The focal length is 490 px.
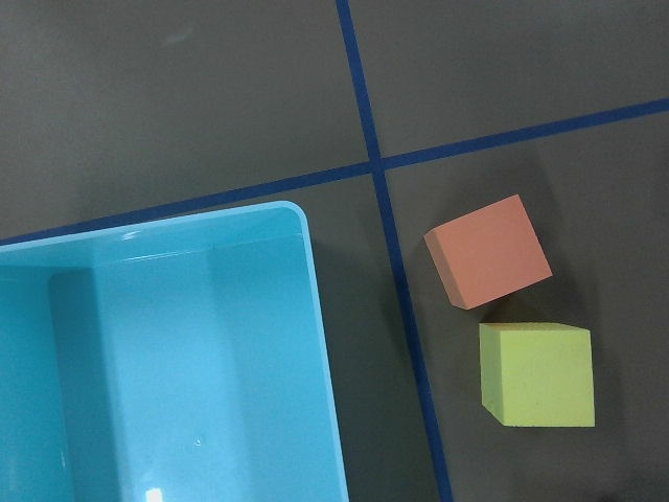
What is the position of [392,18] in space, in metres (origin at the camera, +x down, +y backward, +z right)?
(-0.196, -0.405, 0.048)

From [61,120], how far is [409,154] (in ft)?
0.983

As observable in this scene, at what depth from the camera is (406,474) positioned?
0.389 m

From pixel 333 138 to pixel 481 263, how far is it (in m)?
0.159

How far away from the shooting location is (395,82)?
40.3 centimetres

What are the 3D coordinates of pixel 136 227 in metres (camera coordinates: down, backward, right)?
(-0.016, -0.302, -0.123)

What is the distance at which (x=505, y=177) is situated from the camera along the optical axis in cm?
39.4

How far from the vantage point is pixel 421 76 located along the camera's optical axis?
0.402 m

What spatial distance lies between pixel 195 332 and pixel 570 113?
35.4cm

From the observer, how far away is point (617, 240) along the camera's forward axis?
1.270 ft

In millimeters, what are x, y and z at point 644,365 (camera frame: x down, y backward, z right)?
(89, -382, 245)

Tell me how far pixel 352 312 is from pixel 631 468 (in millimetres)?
251

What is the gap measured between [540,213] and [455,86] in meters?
0.126

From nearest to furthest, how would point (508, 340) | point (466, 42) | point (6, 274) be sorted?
point (508, 340) < point (6, 274) < point (466, 42)

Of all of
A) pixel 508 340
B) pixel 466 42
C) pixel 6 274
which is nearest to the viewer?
pixel 508 340

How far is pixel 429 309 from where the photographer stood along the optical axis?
0.393 meters

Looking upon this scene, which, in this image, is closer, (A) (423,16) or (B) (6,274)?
(B) (6,274)

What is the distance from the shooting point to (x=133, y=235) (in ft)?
1.043

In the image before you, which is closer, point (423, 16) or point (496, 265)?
point (496, 265)

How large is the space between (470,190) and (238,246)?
196 millimetres

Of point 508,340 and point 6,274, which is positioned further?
point 6,274

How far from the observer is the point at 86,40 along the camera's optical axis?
0.420m

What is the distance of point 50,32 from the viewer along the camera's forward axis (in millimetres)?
422
